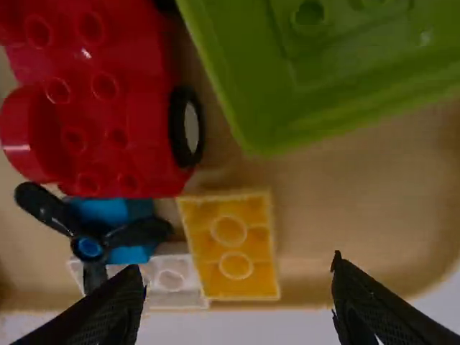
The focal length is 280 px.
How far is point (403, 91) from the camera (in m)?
0.058
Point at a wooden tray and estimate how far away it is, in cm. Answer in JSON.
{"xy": [359, 194], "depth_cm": 11.2}
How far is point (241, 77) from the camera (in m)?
0.062
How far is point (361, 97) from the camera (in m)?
0.063
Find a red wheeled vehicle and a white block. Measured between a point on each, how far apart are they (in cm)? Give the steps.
Red wheeled vehicle: pixel (136, 129), depth ≈ 8.1 cm
White block: pixel (172, 277), depth ≈ 12.9 cm
Offset in the image plane ≈ 6.0 cm
Depth offset = 12.9 - 8.1 = 4.8 cm
Total distance = sqrt(offset in the image plane^2 + depth offset^2) = sqrt(6.0^2 + 4.8^2) = 7.7 cm
